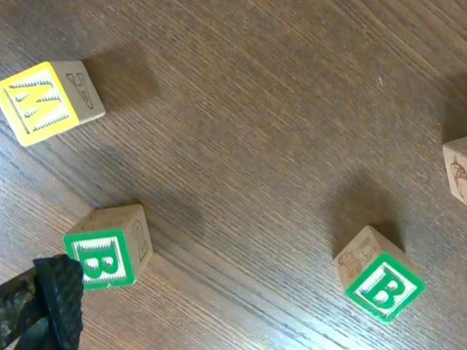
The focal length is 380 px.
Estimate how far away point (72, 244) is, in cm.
18.1
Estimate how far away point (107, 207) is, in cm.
21.0
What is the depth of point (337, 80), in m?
0.197
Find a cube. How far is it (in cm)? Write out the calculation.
Pixel: (48, 98)
Opposite edges: (33, 66), (62, 131)
Size in pixels = √((62 − 33)² + (131 − 66)²) = 71 px
Actual size ≈ 3.0 cm
Distance = focal length × actual size ÷ size in pixels = 380 × 3.0 ÷ 71 = 16.1 cm
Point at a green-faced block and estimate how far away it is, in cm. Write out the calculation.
Pixel: (383, 286)
Opposite edges: (347, 246), (407, 305)
Size in pixels = √((407 − 347)² + (305 − 246)²) = 84 px
Actual size ≈ 4.1 cm
Distance = focal length × actual size ÷ size in pixels = 380 × 4.1 ÷ 84 = 18.5 cm
